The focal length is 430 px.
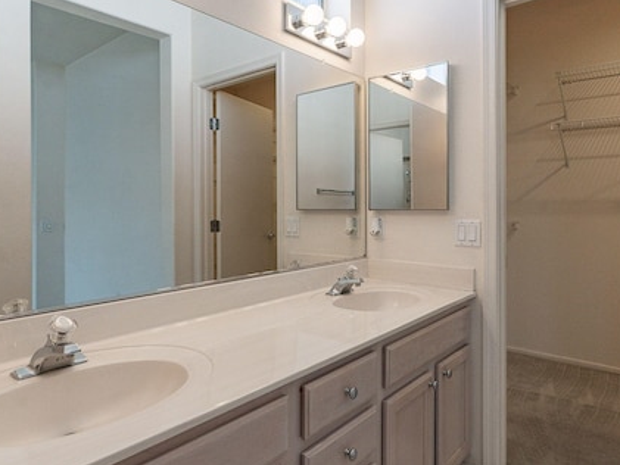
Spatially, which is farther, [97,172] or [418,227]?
[418,227]

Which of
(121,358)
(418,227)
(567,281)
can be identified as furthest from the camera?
(567,281)

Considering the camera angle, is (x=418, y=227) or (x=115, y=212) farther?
(x=418, y=227)

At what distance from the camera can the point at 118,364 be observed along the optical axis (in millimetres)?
1038

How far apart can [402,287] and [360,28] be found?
1.32m

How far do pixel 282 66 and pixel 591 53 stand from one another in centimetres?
242

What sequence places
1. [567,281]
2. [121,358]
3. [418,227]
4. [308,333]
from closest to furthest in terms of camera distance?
[121,358], [308,333], [418,227], [567,281]

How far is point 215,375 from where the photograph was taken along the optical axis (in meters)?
0.96

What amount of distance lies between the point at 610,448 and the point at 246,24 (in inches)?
100

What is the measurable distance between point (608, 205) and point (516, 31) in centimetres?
146

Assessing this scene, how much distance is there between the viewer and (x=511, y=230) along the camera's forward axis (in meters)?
3.33

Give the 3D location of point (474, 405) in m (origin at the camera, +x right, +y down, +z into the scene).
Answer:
(0.71, 0.74, 1.89)

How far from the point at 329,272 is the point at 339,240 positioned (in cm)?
19

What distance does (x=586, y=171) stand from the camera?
2.98m

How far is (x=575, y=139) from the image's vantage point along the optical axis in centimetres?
301

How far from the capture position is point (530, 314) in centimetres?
330

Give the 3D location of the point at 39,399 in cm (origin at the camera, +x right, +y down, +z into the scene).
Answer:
(-58, 36, 94)

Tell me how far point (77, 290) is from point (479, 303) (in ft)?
4.99

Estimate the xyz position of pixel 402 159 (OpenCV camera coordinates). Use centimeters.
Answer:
(45, -36, 206)

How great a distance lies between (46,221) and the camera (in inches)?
45.0

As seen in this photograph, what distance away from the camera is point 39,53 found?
109 centimetres

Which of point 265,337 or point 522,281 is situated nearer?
point 265,337

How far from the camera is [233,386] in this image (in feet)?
2.98
